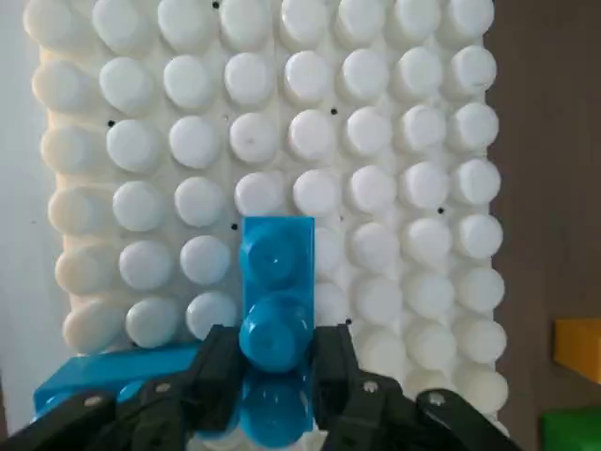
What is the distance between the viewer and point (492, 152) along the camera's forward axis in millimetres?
245

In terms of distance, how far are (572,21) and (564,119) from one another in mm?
66

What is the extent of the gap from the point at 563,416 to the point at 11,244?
37.8cm

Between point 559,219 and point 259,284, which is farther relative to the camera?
point 559,219

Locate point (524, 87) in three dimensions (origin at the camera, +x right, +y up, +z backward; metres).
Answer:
(0.151, 0.097, -0.245)

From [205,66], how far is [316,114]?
6.4 centimetres

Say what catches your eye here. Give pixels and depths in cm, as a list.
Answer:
- blue brick (277, 301): 13.1 cm

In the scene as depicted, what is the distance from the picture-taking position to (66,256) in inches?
7.29

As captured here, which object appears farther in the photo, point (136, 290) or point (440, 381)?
point (440, 381)

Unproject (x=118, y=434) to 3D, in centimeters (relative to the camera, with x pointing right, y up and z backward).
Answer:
(-4.5, -5.0, -8.8)

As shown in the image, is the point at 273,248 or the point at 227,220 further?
the point at 227,220

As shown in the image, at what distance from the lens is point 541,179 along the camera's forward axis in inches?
9.87

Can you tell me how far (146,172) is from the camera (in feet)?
0.628

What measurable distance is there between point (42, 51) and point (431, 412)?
0.785 feet

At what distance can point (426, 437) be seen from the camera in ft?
0.295

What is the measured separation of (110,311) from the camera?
19.1cm

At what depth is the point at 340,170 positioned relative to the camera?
0.204 m

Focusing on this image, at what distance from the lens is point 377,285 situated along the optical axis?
20.5cm
